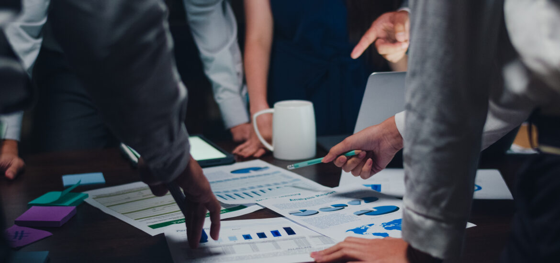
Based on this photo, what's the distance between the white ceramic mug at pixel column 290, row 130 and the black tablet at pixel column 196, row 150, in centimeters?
18 centimeters
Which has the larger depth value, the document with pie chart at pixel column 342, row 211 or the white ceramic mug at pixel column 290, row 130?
the white ceramic mug
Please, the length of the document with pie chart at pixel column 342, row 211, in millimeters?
290 millimeters
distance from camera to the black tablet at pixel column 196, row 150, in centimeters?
110 centimeters
